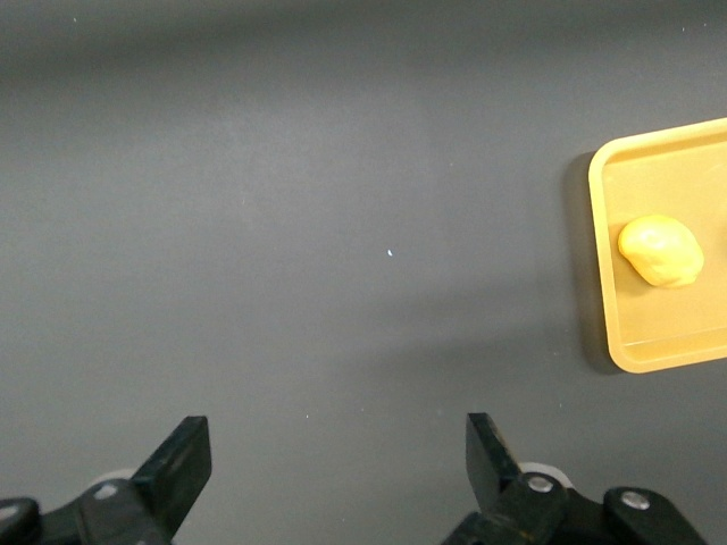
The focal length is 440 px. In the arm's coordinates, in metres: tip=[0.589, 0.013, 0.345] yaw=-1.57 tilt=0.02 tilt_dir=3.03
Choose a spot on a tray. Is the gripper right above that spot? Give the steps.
Tray: at (608, 285)
Going straight down, the gripper lands at: (359, 300)
Gap right in the image ≈ 0.277 m
Gap up in the image ≈ 0.015 m
Image right, in the arm's axes = (cos(yaw), sin(yaw)) = (cos(-1.57), sin(-1.57)) = (0.001, -1.000)
Image up, in the arm's axes = (-sin(yaw), cos(yaw)) = (1.000, 0.001)
Move = gap right × image right + gap up × image up = 0.277 × (0.001, -1.000) + 0.015 × (1.000, 0.001) = (0.015, -0.277) m
New position = tip + move = (0.589, 0.013) + (0.015, -0.277) = (0.604, -0.264) m
Length of the move = √(0.015² + (-0.277)²) = 0.277 m
Lined up (within 0.02 m)? 0.277 ≥ 0.02, so no
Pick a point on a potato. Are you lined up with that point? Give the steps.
Potato: at (659, 251)
Going straight down, the gripper lands at: (359, 300)
Gap right in the image ≈ 0.318 m
Gap up in the image ≈ 0.053 m
Image right, in the arm's axes = (cos(yaw), sin(yaw)) = (cos(-1.57), sin(-1.57)) = (0.001, -1.000)
Image up, in the arm's axes = (-sin(yaw), cos(yaw)) = (1.000, 0.001)
Move = gap right × image right + gap up × image up = 0.318 × (0.001, -1.000) + 0.053 × (1.000, 0.001) = (0.053, -0.318) m
New position = tip + move = (0.589, 0.013) + (0.053, -0.318) = (0.642, -0.305) m
Length of the move = √(0.053² + (-0.318)²) = 0.322 m
Lined up (within 0.02 m)? 0.322 ≥ 0.02, so no
